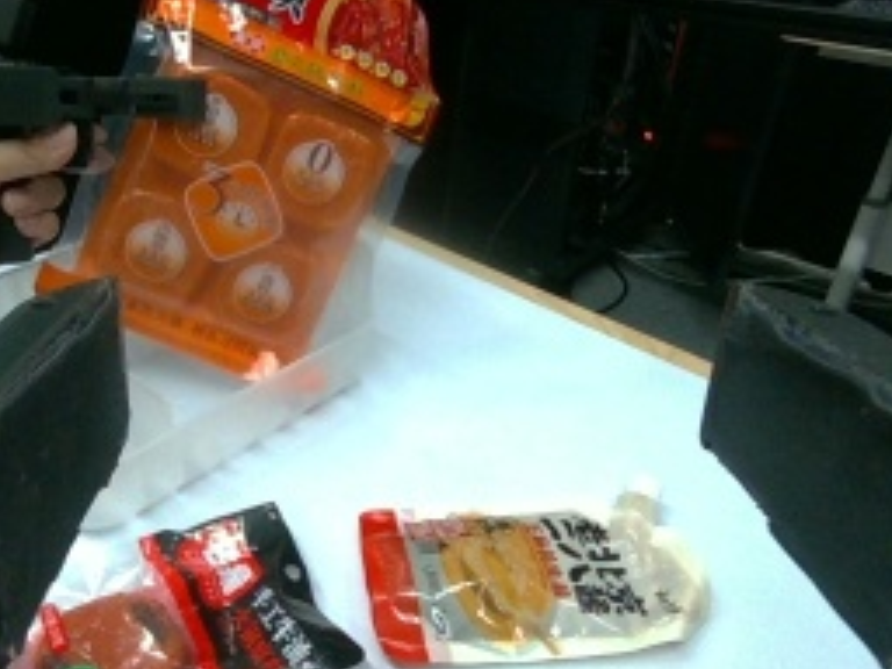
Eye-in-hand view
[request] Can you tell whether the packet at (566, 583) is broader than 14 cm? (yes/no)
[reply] no
